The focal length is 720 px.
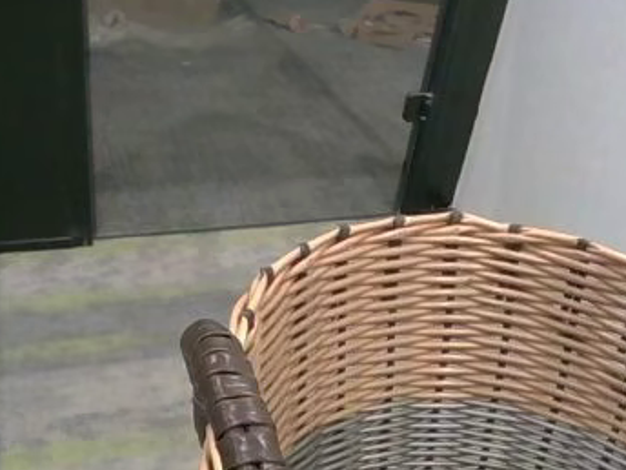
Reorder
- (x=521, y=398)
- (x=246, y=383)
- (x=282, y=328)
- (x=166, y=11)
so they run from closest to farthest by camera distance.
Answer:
(x=246, y=383) → (x=282, y=328) → (x=521, y=398) → (x=166, y=11)

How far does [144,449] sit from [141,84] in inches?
33.97

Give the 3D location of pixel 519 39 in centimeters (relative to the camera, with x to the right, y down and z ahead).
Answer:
(50.7, -48.2, 184.4)

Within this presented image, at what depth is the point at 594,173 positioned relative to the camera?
1658 millimetres

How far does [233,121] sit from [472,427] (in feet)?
4.940

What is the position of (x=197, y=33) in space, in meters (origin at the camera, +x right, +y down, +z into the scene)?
(-0.273, -0.471, 1.685)

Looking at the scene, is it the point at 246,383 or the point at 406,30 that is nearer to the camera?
the point at 246,383

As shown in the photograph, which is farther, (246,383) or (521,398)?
(521,398)

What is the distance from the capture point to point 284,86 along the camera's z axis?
184.1 centimetres

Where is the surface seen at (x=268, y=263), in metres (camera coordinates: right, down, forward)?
(-0.120, 0.076, 1.885)

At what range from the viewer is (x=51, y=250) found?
5.883ft

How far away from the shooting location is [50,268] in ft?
5.678

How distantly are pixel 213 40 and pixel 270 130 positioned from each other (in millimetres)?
289

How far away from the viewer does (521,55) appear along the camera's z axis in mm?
1850

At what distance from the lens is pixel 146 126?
1.760 meters

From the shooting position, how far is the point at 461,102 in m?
1.999

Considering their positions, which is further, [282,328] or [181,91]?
[181,91]

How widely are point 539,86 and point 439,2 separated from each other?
0.332m

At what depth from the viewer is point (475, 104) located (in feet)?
6.618

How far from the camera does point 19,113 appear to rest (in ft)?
5.230

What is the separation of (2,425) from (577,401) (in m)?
1.180

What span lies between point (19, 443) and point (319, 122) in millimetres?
1109

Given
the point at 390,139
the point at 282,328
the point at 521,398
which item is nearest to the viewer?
the point at 282,328
